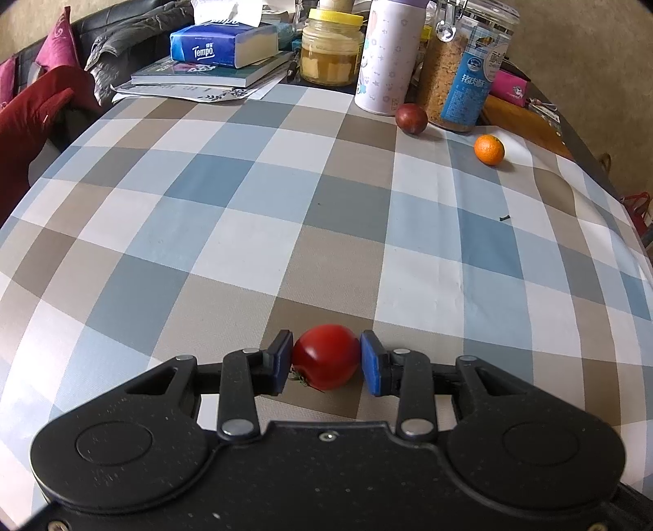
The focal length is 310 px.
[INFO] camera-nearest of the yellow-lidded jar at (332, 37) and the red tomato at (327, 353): The red tomato.
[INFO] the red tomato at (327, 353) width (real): 3.2 cm.
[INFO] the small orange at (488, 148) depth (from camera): 29.4 cm.
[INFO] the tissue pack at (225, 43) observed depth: 32.4 cm.
